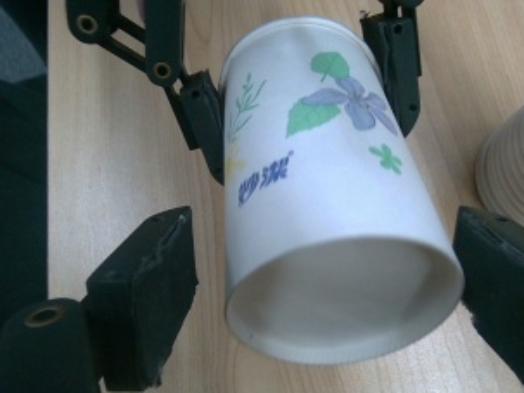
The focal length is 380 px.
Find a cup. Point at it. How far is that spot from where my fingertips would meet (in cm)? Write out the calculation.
Where the fingertips would meet: pixel (319, 229), depth ~ 11.2 cm
Cup: pixel (331, 208), depth ~ 7.1 cm
Forward = object depth - fingertip depth = 7.1 - 11.2 = -4.1 cm
Right of the fingertips ~ -0.1 cm
Down from the fingertips ~ -0.6 cm
Total distance = sqrt(forward**2 + right**2 + down**2) = sqrt((-4.1)**2 + (-0.1)**2 + (-0.6)**2) = 4.1 cm
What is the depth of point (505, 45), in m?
0.23
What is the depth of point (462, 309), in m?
0.18
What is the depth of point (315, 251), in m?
0.07
